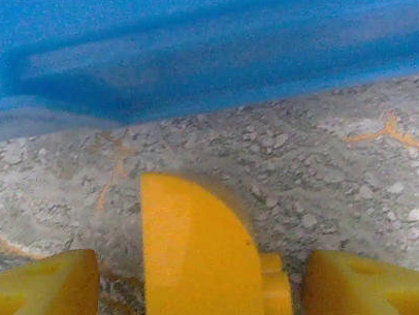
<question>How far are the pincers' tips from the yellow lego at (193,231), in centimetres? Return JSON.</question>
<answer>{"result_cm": 3.5}</answer>
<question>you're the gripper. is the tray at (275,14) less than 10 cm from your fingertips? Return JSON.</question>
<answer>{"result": true}</answer>
